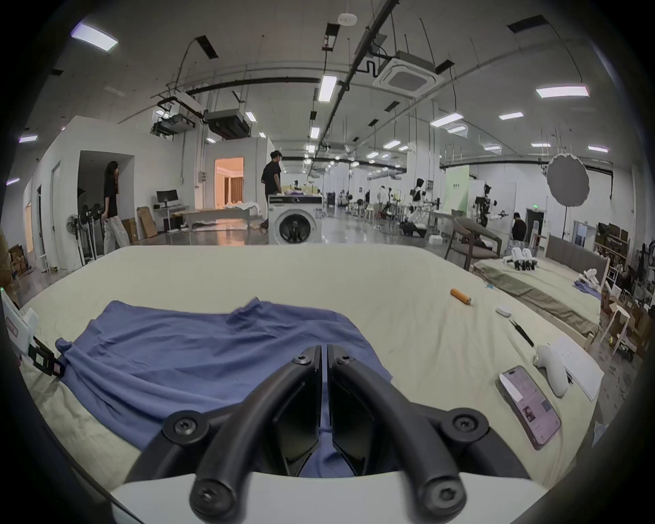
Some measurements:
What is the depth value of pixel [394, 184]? 7.535 m
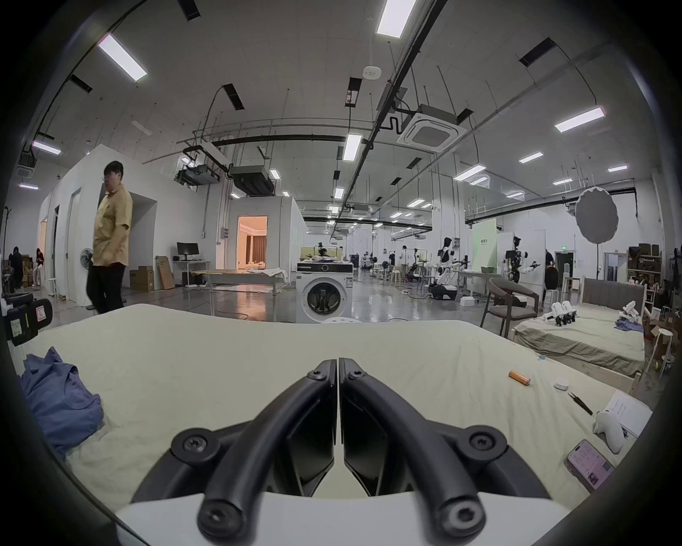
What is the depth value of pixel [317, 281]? 1.992 m
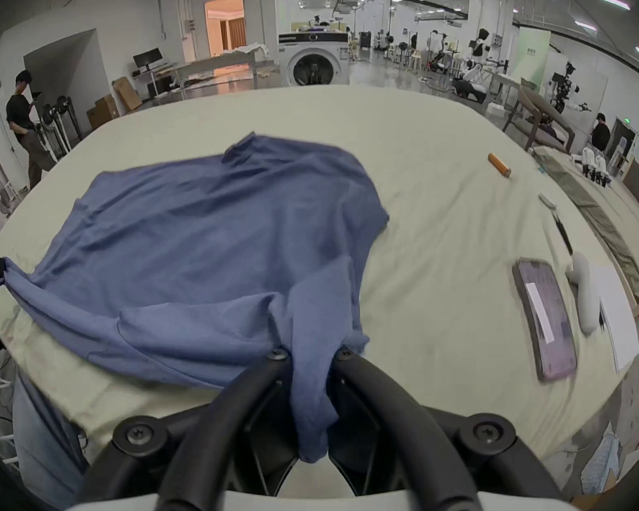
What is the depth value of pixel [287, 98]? 0.666 m
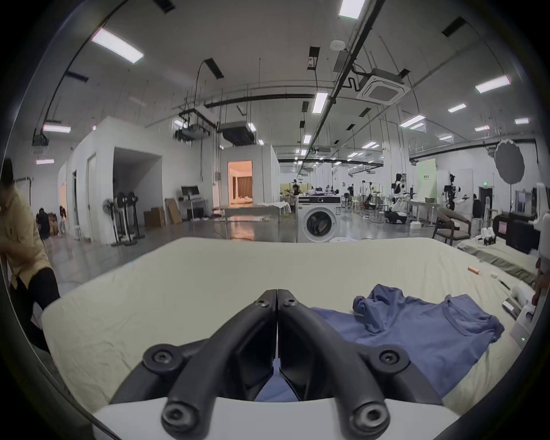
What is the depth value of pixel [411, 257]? 0.624 m
